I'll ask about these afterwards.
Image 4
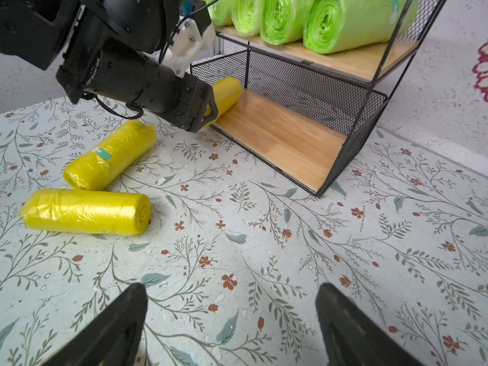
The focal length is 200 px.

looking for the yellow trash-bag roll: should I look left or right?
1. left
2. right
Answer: 1.
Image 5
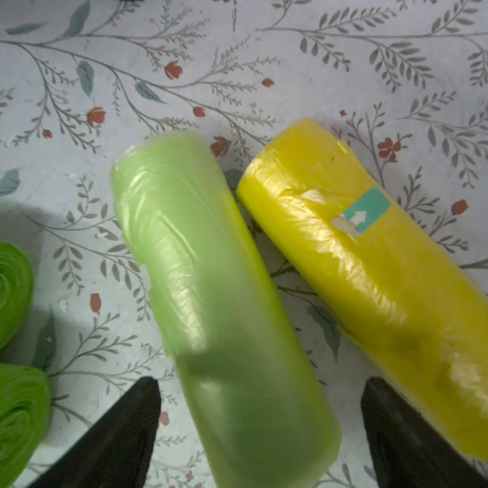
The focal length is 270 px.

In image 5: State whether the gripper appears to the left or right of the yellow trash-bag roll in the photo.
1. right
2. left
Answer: 2.
